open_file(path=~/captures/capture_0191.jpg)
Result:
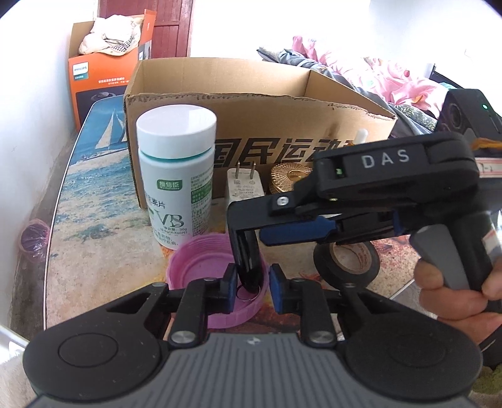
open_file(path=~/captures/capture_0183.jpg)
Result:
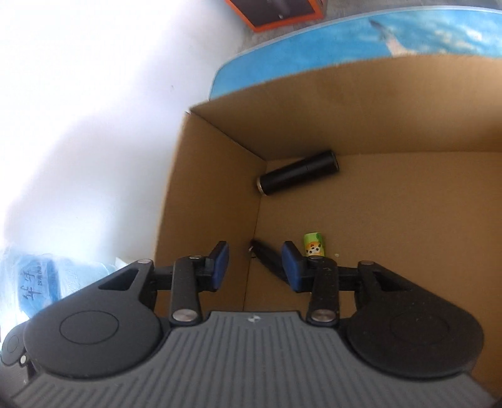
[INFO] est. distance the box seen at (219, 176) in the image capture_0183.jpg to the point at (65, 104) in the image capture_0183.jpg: 67 centimeters
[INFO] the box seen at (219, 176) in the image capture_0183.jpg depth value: 20 centimeters
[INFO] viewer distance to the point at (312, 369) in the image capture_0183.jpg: 4 centimeters
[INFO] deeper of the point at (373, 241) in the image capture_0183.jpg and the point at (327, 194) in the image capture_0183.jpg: The point at (327, 194) in the image capture_0183.jpg
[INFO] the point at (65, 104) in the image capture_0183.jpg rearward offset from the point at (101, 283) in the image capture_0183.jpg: 44 centimeters
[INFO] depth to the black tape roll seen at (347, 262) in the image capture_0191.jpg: 20 centimeters
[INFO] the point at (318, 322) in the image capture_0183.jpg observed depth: 5 centimeters
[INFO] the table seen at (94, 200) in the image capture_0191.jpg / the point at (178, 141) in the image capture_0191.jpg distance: 16 centimeters
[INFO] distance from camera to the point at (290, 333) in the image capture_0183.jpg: 5 centimeters
